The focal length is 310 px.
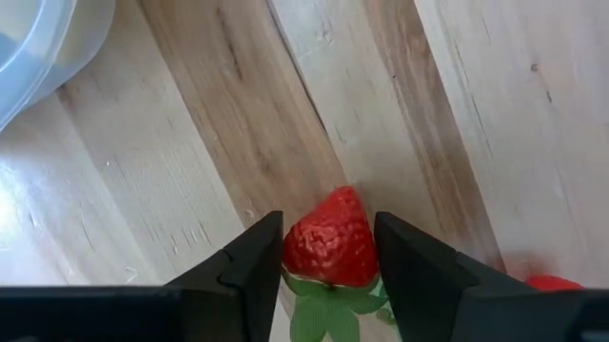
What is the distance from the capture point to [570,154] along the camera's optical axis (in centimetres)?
10.9

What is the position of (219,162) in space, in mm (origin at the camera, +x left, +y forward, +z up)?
(33, 115, 4)

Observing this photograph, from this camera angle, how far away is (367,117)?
11.0cm

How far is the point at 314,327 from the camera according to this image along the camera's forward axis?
0.403ft

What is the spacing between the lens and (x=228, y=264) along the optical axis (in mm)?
66

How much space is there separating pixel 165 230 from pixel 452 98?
0.118 m

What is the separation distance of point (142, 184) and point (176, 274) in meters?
0.038

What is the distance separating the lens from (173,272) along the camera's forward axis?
0.124m

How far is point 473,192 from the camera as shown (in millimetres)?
113

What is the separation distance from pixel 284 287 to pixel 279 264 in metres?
0.036

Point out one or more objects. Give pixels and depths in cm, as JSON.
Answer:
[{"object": "red strawberry", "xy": [329, 244], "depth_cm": 9.9}]

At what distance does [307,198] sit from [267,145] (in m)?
0.024

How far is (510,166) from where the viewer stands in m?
0.111

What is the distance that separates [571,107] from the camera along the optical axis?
10.6 cm

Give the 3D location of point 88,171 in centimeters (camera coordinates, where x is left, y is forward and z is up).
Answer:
(8.4, 11.8, 0.1)
